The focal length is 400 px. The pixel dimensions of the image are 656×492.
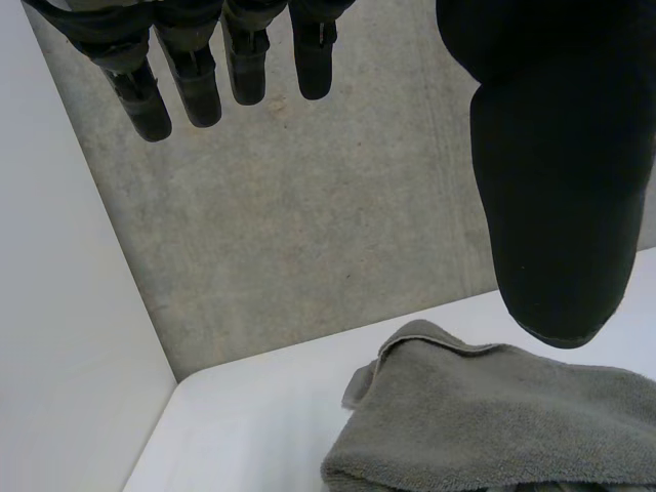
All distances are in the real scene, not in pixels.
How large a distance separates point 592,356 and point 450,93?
439 mm

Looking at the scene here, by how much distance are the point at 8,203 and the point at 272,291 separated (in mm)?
395

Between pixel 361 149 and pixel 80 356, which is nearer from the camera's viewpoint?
pixel 80 356

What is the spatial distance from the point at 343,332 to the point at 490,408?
1.264 feet

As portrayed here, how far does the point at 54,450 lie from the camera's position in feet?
1.39

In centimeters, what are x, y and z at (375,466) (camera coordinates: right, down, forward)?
(4.1, 18.9, 34.7)

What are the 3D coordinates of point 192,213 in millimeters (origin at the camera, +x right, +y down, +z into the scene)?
(-230, -60, 677)

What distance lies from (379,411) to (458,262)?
38.1 centimetres

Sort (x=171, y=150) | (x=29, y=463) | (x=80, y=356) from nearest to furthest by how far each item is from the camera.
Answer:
1. (x=29, y=463)
2. (x=80, y=356)
3. (x=171, y=150)

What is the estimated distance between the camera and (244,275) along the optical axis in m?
0.71

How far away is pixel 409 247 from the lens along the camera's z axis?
0.72 metres

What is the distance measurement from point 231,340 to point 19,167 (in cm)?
41.7

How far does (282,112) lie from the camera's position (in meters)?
0.65

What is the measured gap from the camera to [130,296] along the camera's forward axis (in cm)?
66.0

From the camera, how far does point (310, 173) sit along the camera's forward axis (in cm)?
67.3

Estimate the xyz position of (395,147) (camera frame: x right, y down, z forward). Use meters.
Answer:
(0.110, -0.171, 0.670)

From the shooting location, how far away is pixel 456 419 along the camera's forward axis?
0.38m

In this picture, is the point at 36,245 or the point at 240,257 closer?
the point at 36,245

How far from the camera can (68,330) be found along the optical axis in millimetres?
492

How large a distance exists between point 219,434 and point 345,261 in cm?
33.7

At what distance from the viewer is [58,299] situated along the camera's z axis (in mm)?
491

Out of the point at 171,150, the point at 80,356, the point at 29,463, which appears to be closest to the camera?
the point at 29,463
